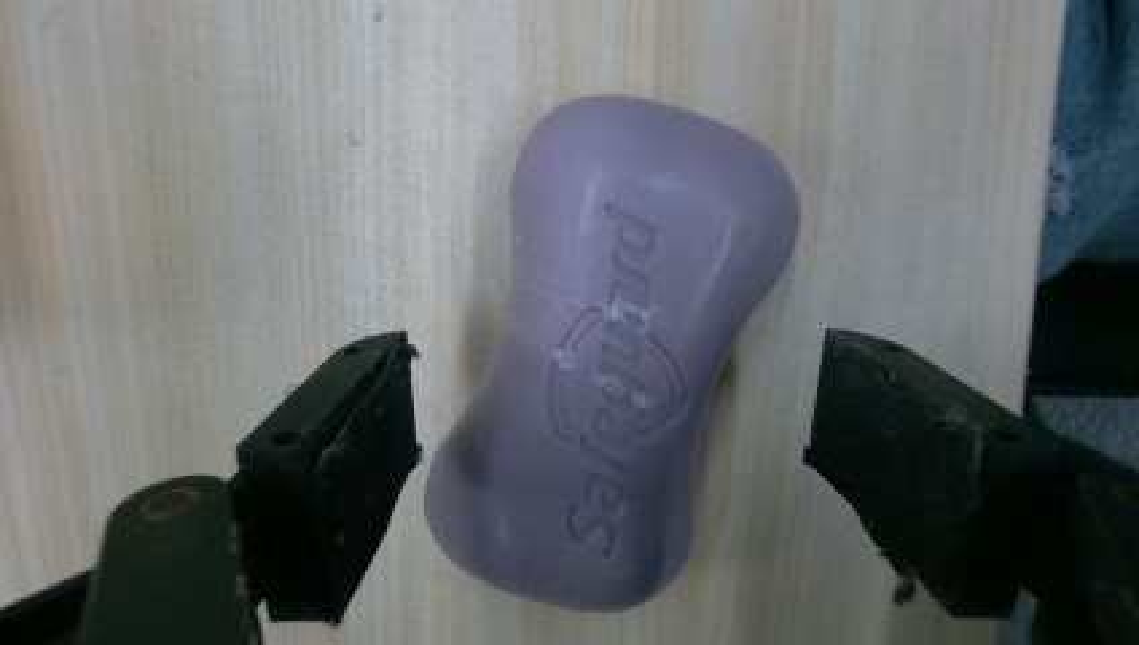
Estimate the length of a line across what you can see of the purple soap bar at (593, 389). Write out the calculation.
Physical size ≈ 8.3 cm
Opposite edges: (525, 596), (686, 111)
Size in the image = √((686 − 525)² + (596 − 111)²) = 511 px
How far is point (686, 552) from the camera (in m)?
0.103
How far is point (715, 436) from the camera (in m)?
0.126
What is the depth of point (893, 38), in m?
0.115
